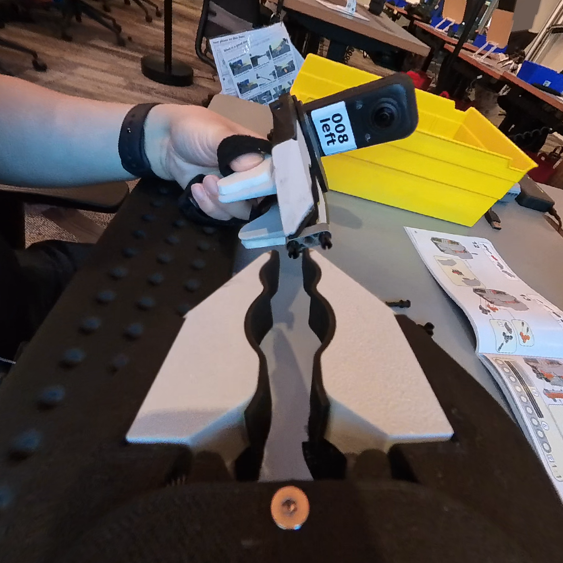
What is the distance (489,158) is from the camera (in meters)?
0.36

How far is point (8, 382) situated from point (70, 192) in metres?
0.34

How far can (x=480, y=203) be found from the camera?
40.8 cm

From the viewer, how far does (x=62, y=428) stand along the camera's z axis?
0.15 metres

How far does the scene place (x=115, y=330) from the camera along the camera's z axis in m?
0.19

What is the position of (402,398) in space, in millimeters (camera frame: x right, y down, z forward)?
(27, 26, 70)

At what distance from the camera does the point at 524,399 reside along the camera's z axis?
238mm

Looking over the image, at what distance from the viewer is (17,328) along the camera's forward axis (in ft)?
0.84

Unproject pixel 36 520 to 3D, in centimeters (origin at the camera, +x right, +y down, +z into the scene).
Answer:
(-3.9, 3.8, 5.4)

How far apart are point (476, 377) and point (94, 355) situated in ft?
0.90

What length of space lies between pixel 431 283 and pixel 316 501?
1.048 ft

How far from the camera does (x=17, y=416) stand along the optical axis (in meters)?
0.15

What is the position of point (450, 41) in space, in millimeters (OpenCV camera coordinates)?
(1740, -2445, 3224)

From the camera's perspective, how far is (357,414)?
0.220ft

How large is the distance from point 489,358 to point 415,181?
0.747 ft

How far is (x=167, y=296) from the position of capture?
21.7cm

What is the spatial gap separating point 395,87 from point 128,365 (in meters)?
0.25

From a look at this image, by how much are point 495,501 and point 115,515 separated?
0.06m
